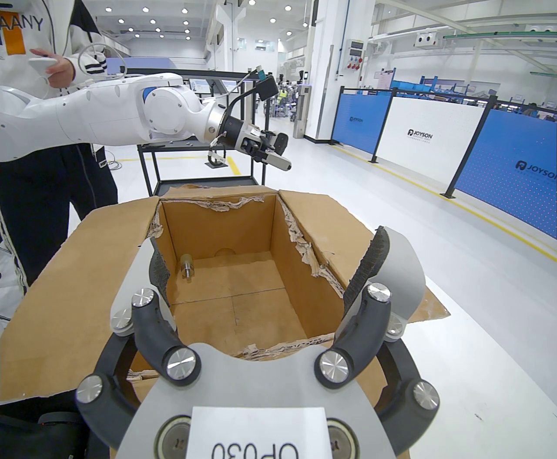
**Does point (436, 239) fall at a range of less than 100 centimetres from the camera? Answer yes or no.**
No.

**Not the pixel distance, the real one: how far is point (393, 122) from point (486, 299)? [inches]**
Looks like 111.0 inches.

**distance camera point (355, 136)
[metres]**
I'd say 3.767 metres.

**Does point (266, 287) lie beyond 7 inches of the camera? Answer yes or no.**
Yes.

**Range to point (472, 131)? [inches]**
I'd estimate 83.0 inches.

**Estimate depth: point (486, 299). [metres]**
I'd estimate 1.180 metres.

